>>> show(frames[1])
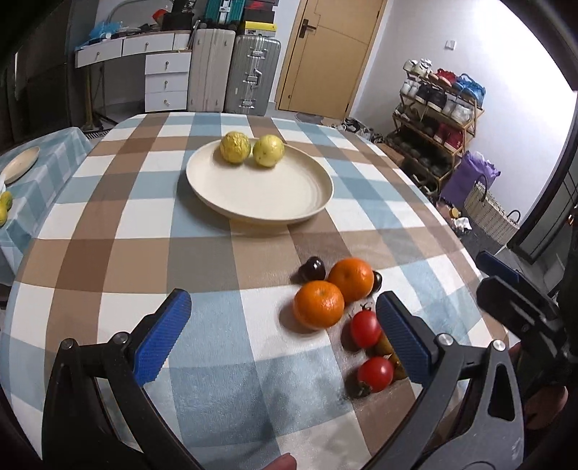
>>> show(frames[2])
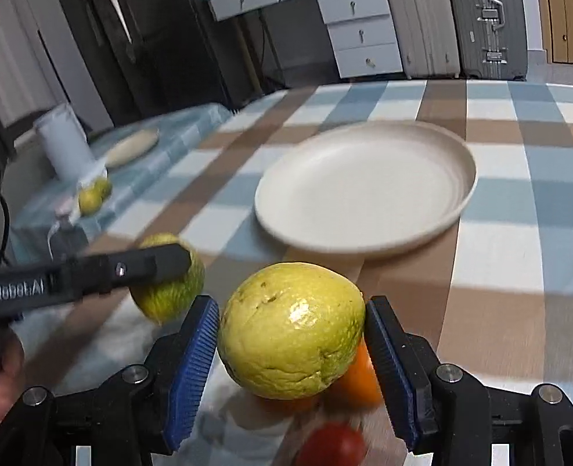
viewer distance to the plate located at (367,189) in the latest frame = 0.3 meters.
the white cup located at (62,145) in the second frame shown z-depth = 1.0 meters.
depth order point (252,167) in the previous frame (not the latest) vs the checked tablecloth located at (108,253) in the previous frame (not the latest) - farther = Point (252,167) in the previous frame (not the latest).
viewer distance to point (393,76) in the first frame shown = 2.1 meters.
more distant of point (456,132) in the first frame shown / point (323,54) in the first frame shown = Point (323,54) in the first frame shown.
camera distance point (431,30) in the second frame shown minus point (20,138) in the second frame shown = 0.5 meters.
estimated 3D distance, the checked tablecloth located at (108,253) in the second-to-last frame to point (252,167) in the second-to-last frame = 0.3 meters.
